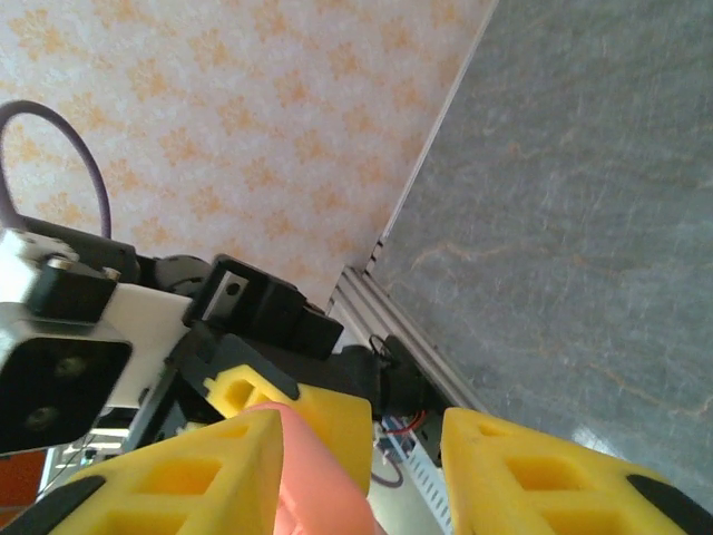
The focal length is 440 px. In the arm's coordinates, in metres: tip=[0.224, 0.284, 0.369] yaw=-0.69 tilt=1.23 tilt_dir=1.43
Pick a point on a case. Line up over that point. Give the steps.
Case: pixel (312, 479)
Where the gripper would land: right of the picture
Error right in the picture ≈ -0.020 m
Error up in the picture ≈ -0.010 m
Picture right, in the arm's axes = (cos(yaw), sin(yaw)) = (cos(-0.69), sin(-0.69)) = (0.771, -0.637)
Picture up, in the arm's axes = (-sin(yaw), cos(yaw)) = (0.637, 0.771)
Move = error right * picture right + error up * picture up = -0.020 * (0.771, -0.637) + (-0.010) * (0.637, 0.771) = (-0.022, 0.005) m
Goal = tip + move = (0.224, 0.284) + (-0.022, 0.005) = (0.202, 0.289) m
Length of the move = sqrt((-0.022)^2 + 0.005^2) = 0.023 m
Lined up before moving (within 0.02 m)? 0.023 >= 0.02, so no
